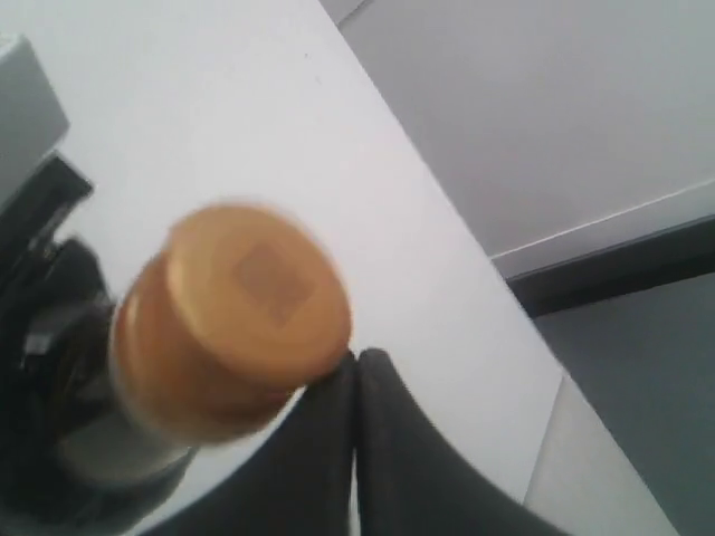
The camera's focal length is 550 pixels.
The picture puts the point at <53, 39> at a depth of 14.0 in.
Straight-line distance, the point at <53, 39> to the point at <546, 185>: 31.5 in.
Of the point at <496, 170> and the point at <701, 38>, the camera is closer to the point at <701, 38>.
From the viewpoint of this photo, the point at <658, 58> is 30.4 in away.
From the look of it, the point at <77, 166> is 13.5 in from the camera.
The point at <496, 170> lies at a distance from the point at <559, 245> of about 7.1 in.
